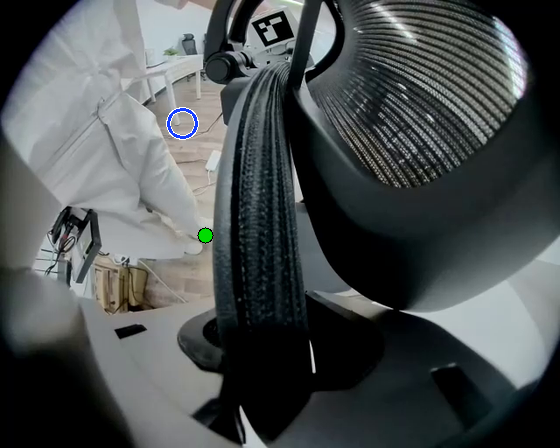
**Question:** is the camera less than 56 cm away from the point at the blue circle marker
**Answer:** Nope

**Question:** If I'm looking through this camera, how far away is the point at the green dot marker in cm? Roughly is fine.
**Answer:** 86 cm

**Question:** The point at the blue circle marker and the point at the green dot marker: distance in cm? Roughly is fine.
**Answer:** 143 cm

